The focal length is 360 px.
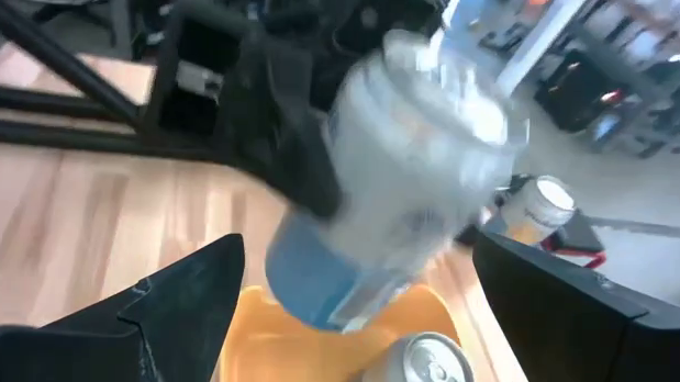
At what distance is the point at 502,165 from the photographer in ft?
0.365

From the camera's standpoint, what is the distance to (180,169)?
1.418 feet

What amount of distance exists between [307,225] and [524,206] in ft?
1.328

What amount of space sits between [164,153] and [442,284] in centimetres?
38.0

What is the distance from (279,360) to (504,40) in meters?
4.339

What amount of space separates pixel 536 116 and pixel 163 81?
3377 mm

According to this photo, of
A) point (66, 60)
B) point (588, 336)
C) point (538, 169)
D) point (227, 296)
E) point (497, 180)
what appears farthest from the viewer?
point (538, 169)

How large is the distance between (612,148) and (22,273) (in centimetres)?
384.2

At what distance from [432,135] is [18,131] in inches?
18.29

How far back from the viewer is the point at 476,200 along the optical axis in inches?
4.38

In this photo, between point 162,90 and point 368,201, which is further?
point 162,90

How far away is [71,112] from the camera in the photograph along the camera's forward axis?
1.339 feet

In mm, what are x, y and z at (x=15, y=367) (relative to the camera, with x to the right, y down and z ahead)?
(-35, 19, 37)

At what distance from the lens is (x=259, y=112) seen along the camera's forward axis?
0.470 ft

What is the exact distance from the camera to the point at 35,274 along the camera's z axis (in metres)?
0.309

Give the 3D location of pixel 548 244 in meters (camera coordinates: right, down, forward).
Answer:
(0.865, 0.221, 1.476)

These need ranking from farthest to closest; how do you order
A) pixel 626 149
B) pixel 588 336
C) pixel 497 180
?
pixel 626 149 → pixel 497 180 → pixel 588 336

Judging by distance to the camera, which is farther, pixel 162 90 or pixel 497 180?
pixel 162 90

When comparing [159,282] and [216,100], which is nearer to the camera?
[159,282]

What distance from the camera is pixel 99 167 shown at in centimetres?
39.5

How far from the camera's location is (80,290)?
313 millimetres

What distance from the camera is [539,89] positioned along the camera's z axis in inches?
127.08

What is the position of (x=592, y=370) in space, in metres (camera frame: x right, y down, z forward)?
(0.047, 0.033, 0.066)
